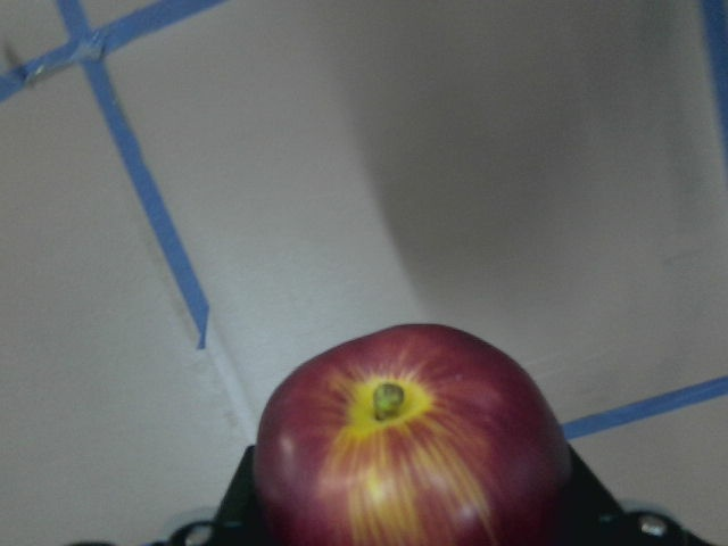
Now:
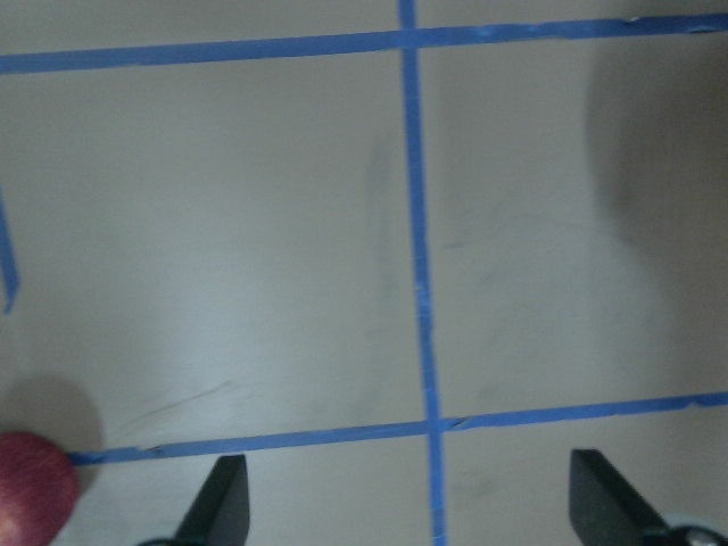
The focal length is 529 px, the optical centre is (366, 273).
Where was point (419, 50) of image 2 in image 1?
out of view
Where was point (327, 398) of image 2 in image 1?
[617, 363]
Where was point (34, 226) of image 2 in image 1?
[208, 232]
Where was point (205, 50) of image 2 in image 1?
out of view
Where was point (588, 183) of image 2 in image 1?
out of view
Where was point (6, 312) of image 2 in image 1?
[200, 344]
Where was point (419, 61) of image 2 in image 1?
out of view
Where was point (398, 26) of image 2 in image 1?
out of view
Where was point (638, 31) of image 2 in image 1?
out of view
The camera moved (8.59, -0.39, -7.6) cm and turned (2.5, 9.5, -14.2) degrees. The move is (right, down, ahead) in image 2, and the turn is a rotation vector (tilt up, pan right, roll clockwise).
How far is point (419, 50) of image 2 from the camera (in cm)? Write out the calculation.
Same point in image 1: out of view, so can't triangulate
Depth by eye ≈ 29.5 cm
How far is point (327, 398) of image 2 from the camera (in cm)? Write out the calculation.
Same point in image 1: (617, 363)
Lens distortion: small
Corrected for the turn = (617, 363) rotated by (-2.5, -9.5, 14.2) degrees = (489, 427)
Shift in x = 489 - 327 = 162 px
Pixels from centre = 489 - 366 = 123 px
Depth = (focal length × move right - pixels from centre × move ahead) / shift = (529 × 8.59 - 123 × (-7.6)) / 162 = (4544.11 - (-934.8)) / 162 = 5478.91 / 162 = 33.8 cm
